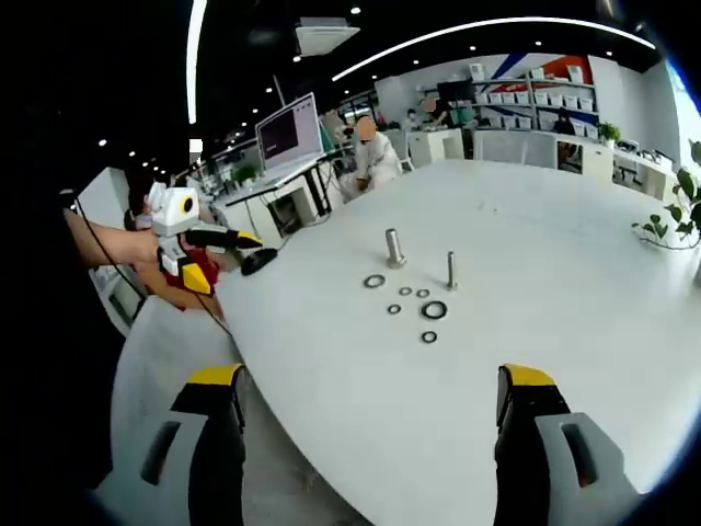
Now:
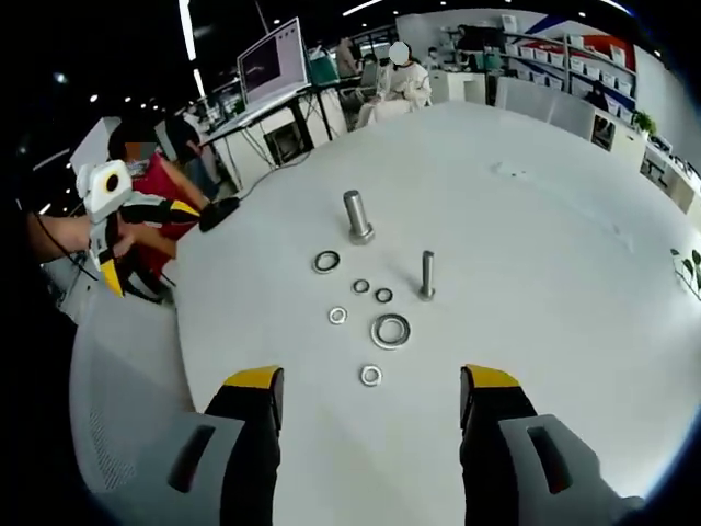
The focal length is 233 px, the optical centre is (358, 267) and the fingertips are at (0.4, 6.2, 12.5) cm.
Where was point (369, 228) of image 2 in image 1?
[402, 256]
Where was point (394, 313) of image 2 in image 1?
[434, 301]
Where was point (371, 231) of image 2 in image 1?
[404, 258]
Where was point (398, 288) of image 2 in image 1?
[432, 287]
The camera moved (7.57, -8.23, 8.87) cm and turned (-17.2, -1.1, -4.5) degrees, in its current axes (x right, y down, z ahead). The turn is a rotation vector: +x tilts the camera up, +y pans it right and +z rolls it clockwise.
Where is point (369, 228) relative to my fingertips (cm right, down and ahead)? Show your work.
In image 1: (402, 256)
Lens distortion: small
Without the rotation = (402, 256) rotated by (17.2, 1.1, 4.5) degrees = (413, 187)
Shift in x = 413 − 369 = 44 px
Pixels from centre = 413 − 358 = 55 px
Depth = (focal length × move right − pixels from centre × move ahead) ÷ shift = (233 × 7.57 − 55 × 8.87) ÷ 44 = (1763.81 − 487.85) ÷ 44 = 1275.96 ÷ 44 = 29.0 cm
Right of the camera = (x − centre x) × depth ÷ focal length = (369 − 358) × 29.0 ÷ 233 = 1.4 cm
Down from the camera = (y − centre y) × depth ÷ focal length = (228 − 267) × 29.0 ÷ 233 = -4.9 cm
Offset = (right, down, depth) − fingertips = (1.4, -4.9, 29.0) − (0.4, 6.2, 12.5) = (1.0, -11.1, 16.5) cm
Between the fingers? no
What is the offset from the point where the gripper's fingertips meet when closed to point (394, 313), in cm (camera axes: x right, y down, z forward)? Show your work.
In image 1: (434, 301)
Lens distortion: small
Without the rotation = (434, 301) rotated by (17.2, 1.1, 4.5) degrees = (439, 237)
Shift in y = 237 − 313 = -76 px
Pixels from centre = 237 − 267 = -30 px
Depth = (focal length × move down − pixels from centre × move ahead) ÷ shift = (233 × (-8.23) − (-30) × 8.87) ÷ (-76) = (-1917.59 − (-266.1)) ÷ (-76) = -1651.49 ÷ (-76) = 21.7 cm
Right of the camera = (x − centre x) × depth ÷ focal length = (394 − 358) × 21.7 ÷ 233 = 3.4 cm
Down from the camera = (y − centre y) × depth ÷ focal length = (313 − 267) × 21.7 ÷ 233 = 4.3 cm
Offset = (right, down, depth) − fingertips = (3.4, 4.3, 21.7) − (0.4, 6.2, 12.5) = (3.0, -1.9, 9.2) cm
Between the fingers? no
